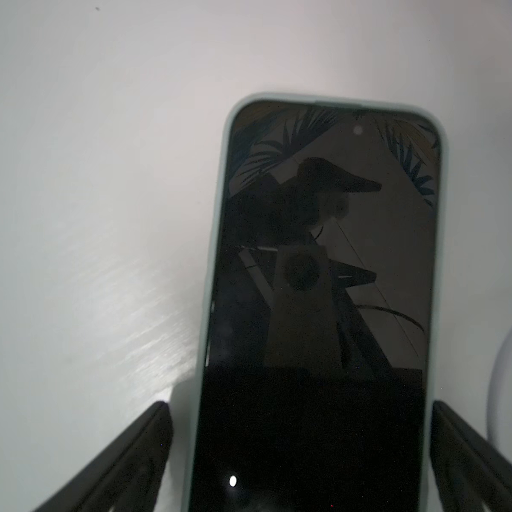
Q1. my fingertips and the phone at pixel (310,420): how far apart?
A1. 0.6 centimetres

